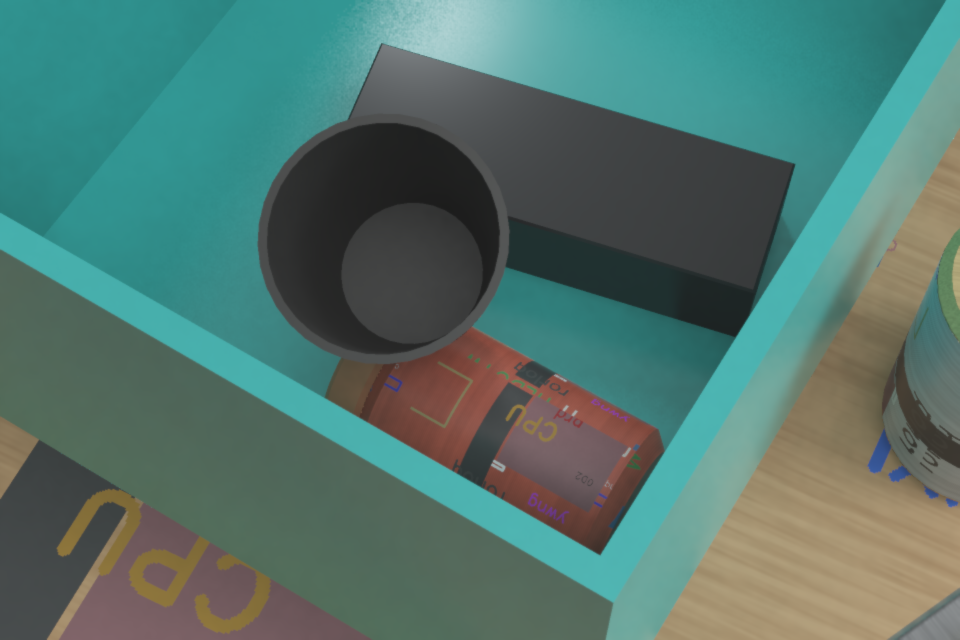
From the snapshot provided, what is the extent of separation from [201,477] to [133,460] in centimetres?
4.2

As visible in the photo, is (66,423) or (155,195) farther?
(155,195)

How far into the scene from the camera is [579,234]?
2.552 ft

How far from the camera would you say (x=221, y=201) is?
0.828 m

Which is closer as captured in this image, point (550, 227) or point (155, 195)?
point (550, 227)

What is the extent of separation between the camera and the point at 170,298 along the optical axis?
80.8cm

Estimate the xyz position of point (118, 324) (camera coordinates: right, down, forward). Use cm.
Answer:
(-11.0, 0.1, 62.1)

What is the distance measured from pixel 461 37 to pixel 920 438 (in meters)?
0.261

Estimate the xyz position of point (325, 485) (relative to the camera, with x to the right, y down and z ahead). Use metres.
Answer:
(-0.048, 0.051, 0.635)

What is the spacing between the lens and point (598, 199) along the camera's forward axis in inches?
30.90

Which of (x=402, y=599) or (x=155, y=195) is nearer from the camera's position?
(x=402, y=599)

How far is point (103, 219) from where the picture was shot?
0.824 m

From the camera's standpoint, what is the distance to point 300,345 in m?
0.799

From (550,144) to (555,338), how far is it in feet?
0.248

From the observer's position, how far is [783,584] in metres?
0.760

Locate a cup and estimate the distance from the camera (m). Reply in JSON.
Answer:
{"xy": [383, 238], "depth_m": 0.731}

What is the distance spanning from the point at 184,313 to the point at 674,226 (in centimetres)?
19.4

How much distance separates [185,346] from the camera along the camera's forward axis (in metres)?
0.612
